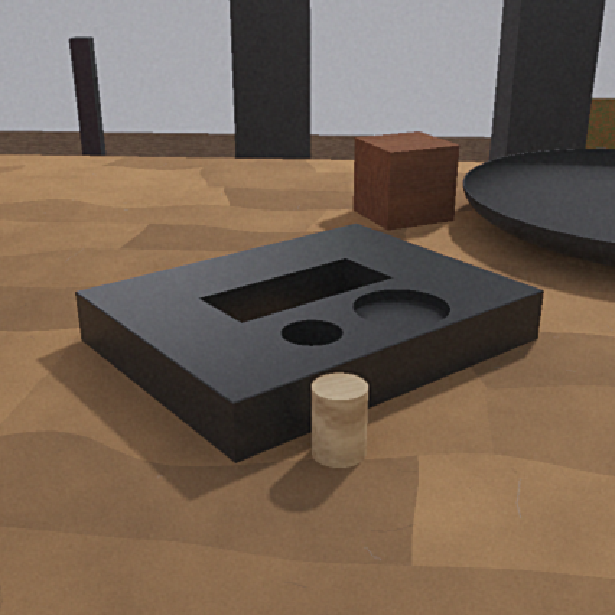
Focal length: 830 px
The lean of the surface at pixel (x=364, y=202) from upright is 0 deg.
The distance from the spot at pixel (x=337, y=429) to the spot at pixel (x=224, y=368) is 5.7 centimeters.
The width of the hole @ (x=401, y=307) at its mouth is 4.7 centimeters.
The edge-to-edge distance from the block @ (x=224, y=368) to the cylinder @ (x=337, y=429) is 0.8 centimeters.
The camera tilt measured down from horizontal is 23 deg.
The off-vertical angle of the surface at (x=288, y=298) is 0 deg.
